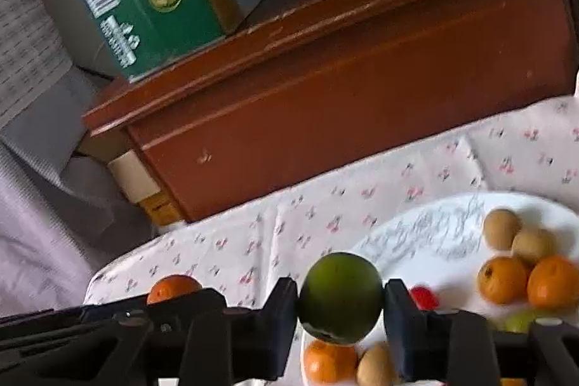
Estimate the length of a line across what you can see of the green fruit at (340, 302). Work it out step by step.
Real size ≈ 2.8 cm
Edge pixels: (325, 342), (358, 255)
Apparent size = √((358 − 325)² + (342 − 255)²) = 93 px
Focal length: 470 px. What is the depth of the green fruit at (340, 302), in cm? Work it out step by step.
Distance = focal length × real size ÷ apparent size = 470 × 2.8 ÷ 93 = 14.2 cm
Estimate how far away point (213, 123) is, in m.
0.43
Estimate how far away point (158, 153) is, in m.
0.45
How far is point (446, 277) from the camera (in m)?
0.31
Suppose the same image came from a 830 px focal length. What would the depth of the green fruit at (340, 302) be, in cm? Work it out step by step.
Distance = focal length × real size ÷ apparent size = 830 × 2.8 ÷ 93 = 25.0 cm
